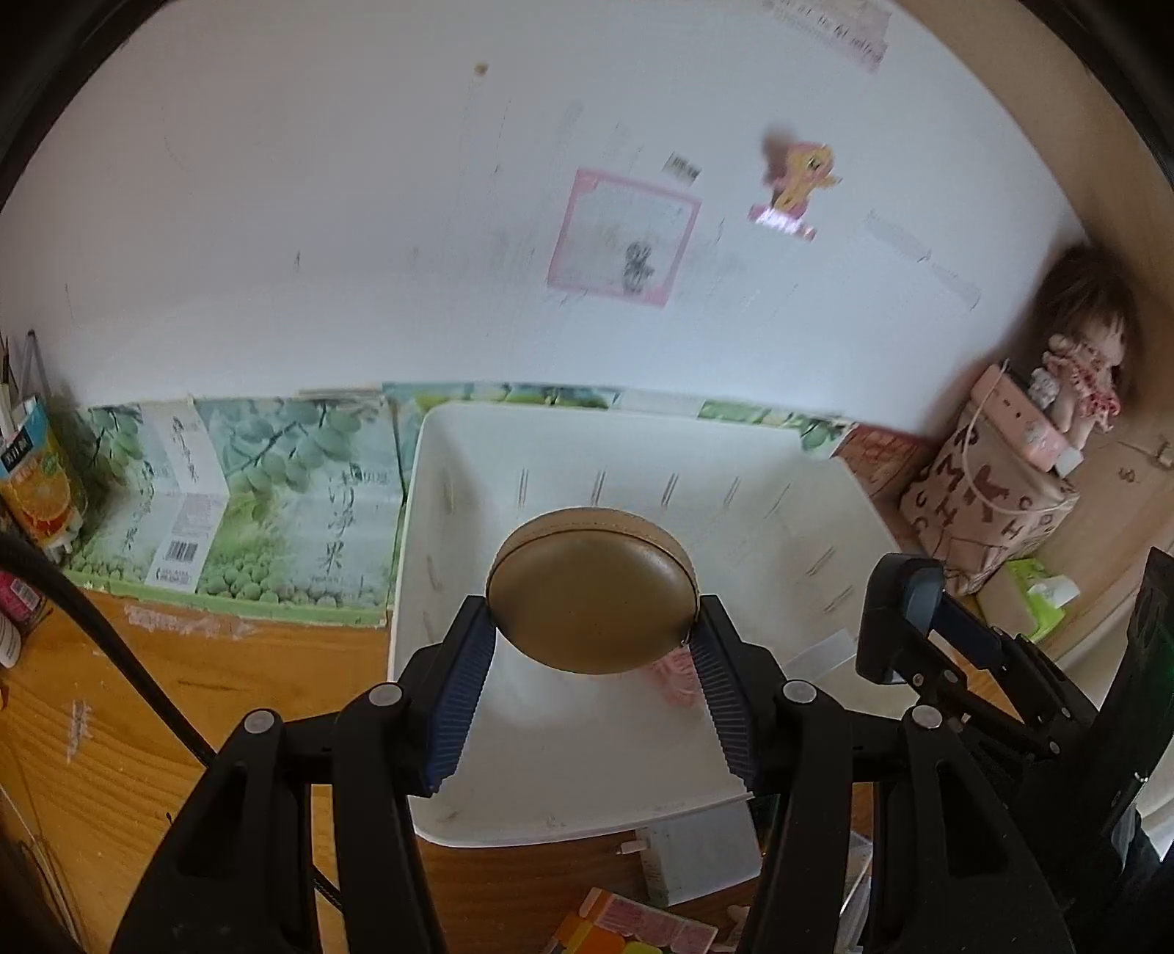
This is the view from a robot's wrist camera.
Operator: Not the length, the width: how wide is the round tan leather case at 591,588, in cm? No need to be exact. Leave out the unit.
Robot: 5
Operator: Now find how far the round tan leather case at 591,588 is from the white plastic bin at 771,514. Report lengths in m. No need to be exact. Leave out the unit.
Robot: 0.33
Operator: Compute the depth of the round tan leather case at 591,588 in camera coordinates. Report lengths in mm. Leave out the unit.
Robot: 102
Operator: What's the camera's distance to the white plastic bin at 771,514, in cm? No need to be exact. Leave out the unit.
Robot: 39
